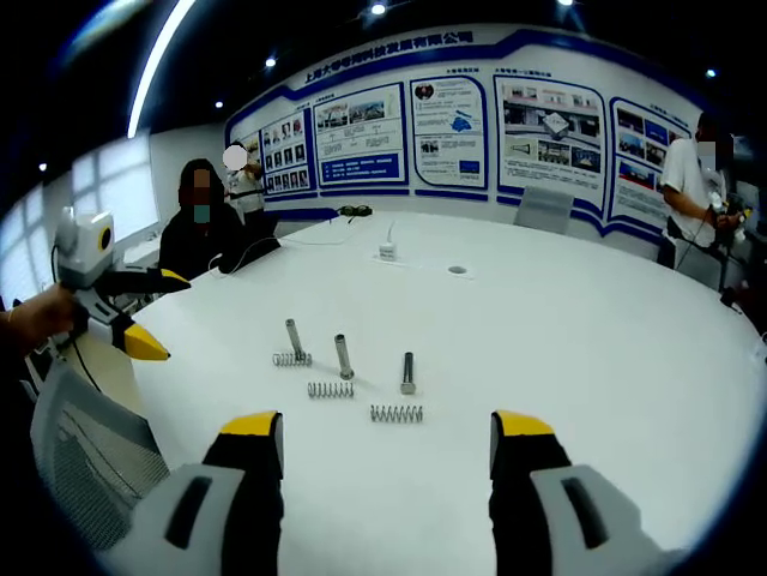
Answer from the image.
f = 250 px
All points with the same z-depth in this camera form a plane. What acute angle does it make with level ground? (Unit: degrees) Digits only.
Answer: 63
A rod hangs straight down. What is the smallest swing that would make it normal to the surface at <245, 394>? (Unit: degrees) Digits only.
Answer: 0
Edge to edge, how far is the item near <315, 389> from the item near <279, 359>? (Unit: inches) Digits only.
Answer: 1.4
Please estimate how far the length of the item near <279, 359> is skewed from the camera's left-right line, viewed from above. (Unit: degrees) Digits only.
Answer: 2
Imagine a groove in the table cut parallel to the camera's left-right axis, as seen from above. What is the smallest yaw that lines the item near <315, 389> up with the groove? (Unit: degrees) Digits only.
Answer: 0
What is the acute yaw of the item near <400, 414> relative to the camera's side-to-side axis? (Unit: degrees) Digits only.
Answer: 6
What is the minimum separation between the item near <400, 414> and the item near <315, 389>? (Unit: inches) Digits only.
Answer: 1.2
